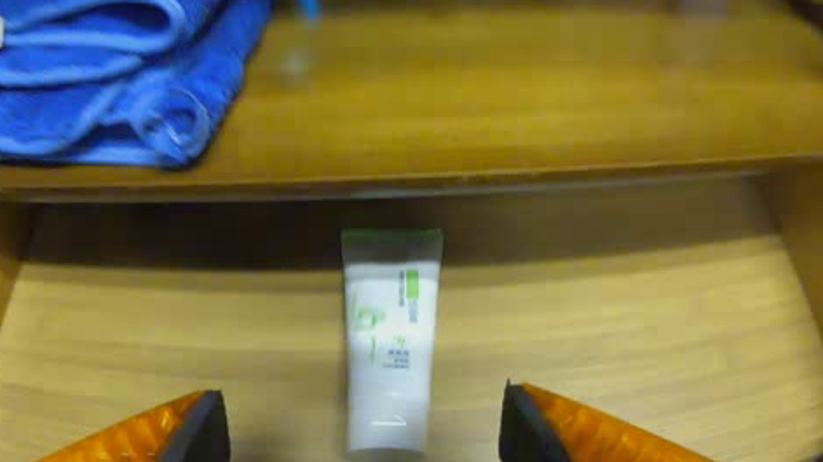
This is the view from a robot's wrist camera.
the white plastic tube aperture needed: 4.1cm.
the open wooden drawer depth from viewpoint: 25.3cm.
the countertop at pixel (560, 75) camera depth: 23.3cm.
